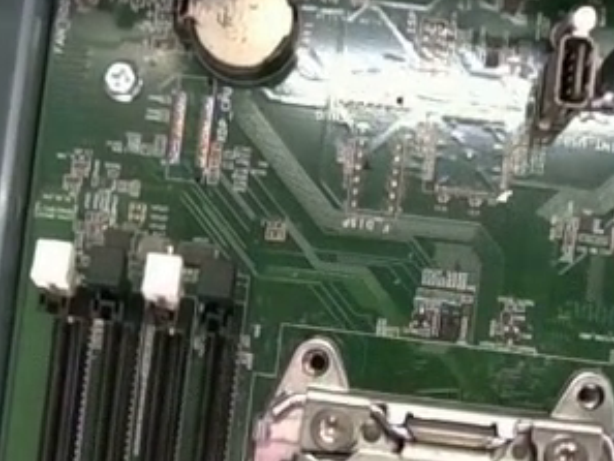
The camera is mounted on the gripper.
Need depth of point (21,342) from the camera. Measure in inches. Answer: 6.6
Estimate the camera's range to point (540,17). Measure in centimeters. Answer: 17.5
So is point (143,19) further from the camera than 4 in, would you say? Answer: Yes.
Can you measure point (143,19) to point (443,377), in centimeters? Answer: 9.7
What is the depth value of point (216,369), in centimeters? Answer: 16.5
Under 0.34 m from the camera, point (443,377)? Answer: Yes.
